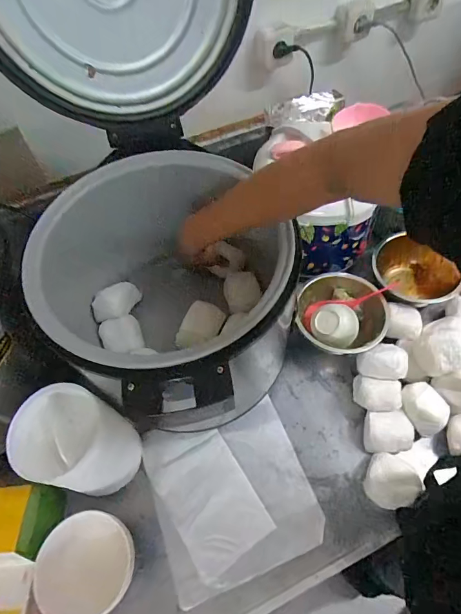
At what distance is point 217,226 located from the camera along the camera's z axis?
0.635 metres

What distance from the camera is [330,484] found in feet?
2.075

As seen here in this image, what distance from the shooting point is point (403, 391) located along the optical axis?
65.8 cm

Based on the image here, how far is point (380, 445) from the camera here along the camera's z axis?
2.070 ft

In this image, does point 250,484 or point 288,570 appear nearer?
point 288,570

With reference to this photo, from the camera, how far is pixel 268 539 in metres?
0.594

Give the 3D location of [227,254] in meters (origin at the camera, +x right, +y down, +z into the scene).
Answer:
(-0.005, -0.093, 0.671)

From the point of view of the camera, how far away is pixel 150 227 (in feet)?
2.106

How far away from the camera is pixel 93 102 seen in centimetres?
54.6

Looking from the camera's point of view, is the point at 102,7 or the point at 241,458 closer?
the point at 102,7

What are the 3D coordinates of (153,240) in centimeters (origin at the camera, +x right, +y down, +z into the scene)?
(-13.2, -11.4, 65.7)

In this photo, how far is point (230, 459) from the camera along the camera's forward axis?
2.178 ft

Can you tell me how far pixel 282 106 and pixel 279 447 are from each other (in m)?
0.692

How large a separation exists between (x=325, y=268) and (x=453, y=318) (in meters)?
0.248

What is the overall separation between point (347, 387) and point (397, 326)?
14.8 cm

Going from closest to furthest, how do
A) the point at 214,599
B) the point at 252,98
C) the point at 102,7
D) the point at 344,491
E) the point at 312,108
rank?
the point at 102,7 → the point at 214,599 → the point at 344,491 → the point at 312,108 → the point at 252,98

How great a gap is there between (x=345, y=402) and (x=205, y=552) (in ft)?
1.129

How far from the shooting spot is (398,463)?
0.613 m

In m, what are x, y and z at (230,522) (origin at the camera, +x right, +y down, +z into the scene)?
(-0.001, 0.350, 0.617)

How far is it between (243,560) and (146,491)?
0.617ft

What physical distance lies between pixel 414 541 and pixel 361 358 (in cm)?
27.6

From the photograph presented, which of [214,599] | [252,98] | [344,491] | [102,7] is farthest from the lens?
[252,98]

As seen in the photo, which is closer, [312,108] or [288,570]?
[288,570]
